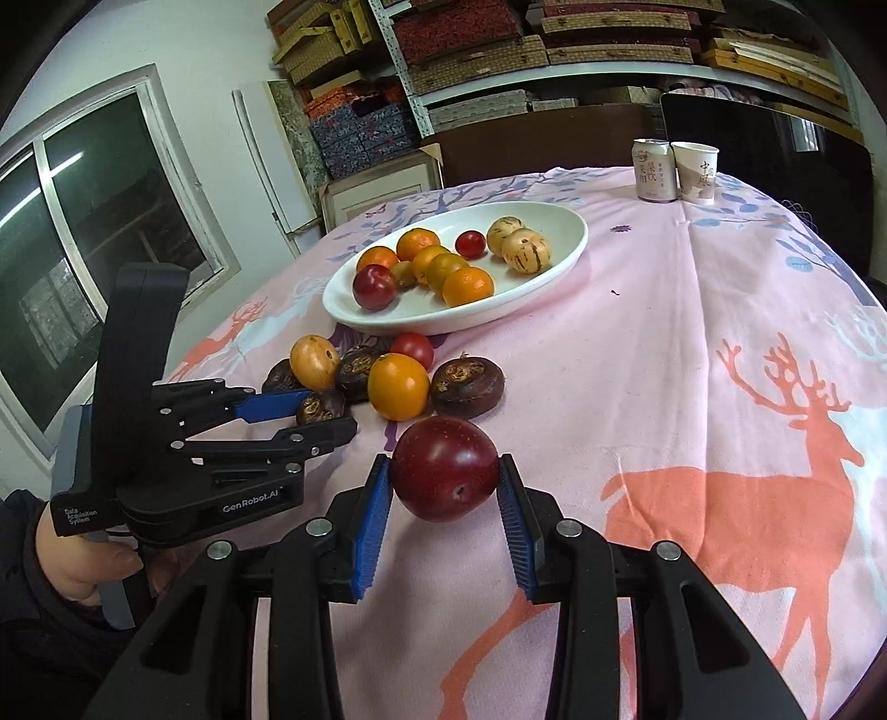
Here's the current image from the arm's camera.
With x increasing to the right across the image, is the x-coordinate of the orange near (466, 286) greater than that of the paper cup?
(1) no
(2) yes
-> (1)
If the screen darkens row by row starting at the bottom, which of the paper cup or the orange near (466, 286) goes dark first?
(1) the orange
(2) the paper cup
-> (1)
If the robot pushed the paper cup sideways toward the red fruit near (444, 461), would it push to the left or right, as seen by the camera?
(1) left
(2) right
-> (1)
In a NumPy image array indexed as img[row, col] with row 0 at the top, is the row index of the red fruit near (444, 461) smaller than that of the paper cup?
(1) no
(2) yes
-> (1)
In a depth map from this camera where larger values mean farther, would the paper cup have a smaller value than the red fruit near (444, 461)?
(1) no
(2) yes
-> (1)
